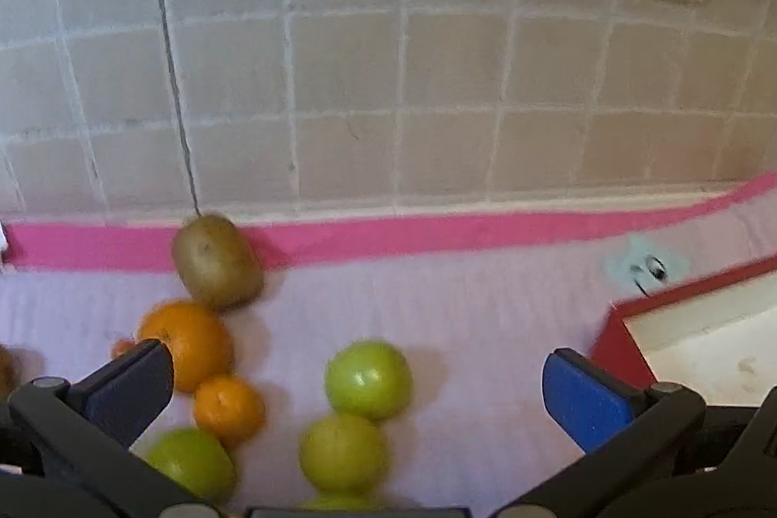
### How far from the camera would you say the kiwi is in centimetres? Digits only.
37.6

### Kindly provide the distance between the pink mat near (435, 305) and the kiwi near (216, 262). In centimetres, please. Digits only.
15.5

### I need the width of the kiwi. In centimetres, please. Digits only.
5.6

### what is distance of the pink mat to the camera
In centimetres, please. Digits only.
39.8

